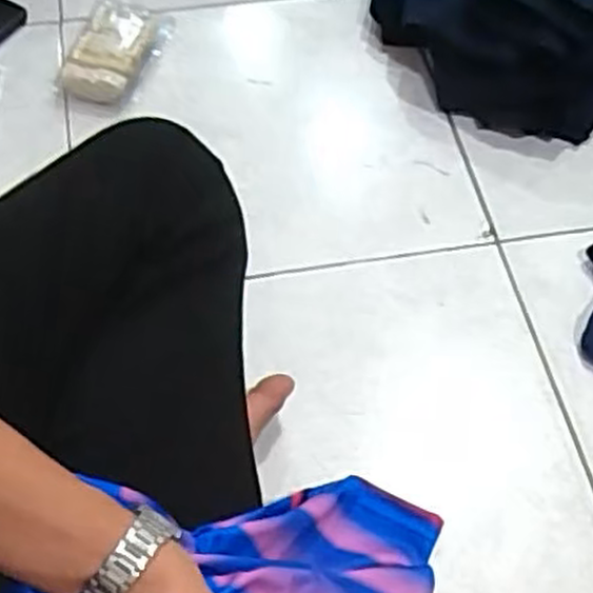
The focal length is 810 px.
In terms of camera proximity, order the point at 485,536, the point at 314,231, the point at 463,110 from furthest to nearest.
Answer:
the point at 463,110, the point at 314,231, the point at 485,536

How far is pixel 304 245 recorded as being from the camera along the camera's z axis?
0.806 metres

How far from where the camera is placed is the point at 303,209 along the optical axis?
833mm

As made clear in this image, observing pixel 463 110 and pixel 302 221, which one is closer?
pixel 302 221

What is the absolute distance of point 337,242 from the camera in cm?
80.6

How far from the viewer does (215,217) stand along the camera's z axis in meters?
0.569

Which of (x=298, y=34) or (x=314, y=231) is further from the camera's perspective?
(x=298, y=34)

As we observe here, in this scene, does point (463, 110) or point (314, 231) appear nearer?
point (314, 231)

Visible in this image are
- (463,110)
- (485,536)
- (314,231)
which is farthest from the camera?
(463,110)

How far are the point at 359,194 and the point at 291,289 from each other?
0.449ft

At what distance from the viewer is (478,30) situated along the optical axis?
0.861 metres

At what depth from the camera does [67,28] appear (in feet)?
3.169

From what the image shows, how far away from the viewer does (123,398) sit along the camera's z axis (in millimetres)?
553

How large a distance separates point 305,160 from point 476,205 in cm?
18.1

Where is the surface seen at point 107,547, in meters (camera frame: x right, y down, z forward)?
(-0.096, 0.129, 0.405)

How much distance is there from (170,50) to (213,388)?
1.682 ft

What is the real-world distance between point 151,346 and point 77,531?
0.173 meters

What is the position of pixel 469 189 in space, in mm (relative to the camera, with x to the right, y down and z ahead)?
(177, -107, 835)

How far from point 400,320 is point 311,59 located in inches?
14.18

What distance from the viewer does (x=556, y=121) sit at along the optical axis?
890mm

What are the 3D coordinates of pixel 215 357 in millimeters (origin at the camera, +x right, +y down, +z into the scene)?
(-55, 43, 556)

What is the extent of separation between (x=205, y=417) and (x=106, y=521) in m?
0.154

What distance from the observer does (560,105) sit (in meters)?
0.876
